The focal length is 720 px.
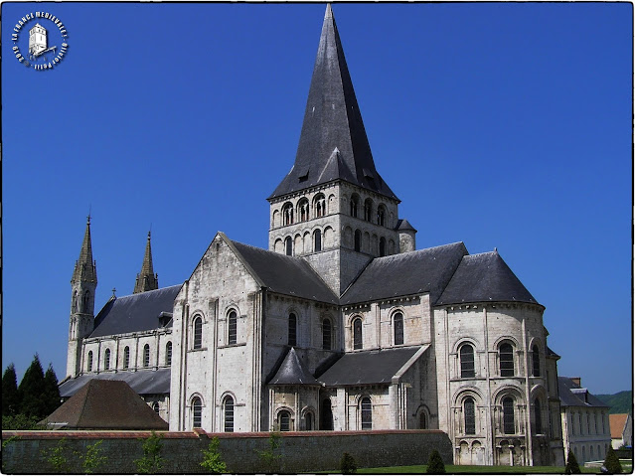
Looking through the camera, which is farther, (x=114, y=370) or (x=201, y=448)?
(x=114, y=370)

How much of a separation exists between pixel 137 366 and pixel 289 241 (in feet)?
68.1

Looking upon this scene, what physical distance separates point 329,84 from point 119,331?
3028cm

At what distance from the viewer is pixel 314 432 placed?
102 feet

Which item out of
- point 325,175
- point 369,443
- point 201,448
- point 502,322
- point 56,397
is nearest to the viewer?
point 201,448

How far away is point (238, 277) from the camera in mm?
43153

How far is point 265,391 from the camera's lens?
40498 mm

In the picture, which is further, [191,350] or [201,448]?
[191,350]

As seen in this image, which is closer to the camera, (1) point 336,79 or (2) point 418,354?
(2) point 418,354

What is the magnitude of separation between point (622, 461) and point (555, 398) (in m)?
8.07

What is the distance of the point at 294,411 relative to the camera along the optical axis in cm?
3984

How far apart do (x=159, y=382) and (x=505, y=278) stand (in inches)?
1118

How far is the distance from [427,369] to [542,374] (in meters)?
6.26

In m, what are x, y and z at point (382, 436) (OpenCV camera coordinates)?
(3.01, 9.27, 33.66)

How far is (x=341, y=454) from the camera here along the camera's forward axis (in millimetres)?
31329

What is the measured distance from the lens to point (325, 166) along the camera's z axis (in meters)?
51.2

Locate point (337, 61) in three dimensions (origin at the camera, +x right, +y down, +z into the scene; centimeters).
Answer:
(151, -1346, 5491)

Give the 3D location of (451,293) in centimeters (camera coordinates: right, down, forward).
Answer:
(777, 322, 4179)

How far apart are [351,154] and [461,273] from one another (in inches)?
519

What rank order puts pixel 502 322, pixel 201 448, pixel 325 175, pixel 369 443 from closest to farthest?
1. pixel 201 448
2. pixel 369 443
3. pixel 502 322
4. pixel 325 175

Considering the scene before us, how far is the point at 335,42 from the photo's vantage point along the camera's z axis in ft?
183

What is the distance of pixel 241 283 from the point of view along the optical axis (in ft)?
141

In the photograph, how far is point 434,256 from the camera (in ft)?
150
